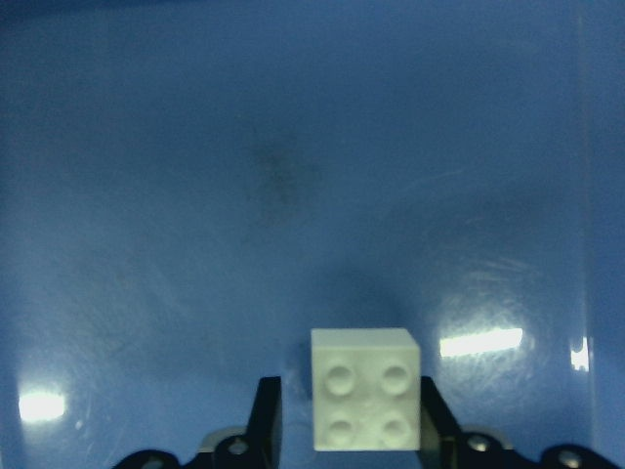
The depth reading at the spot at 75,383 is 164 mm.
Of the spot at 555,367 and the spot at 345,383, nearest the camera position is the spot at 345,383.
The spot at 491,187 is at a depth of 159 mm.
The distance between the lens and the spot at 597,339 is 165 mm.
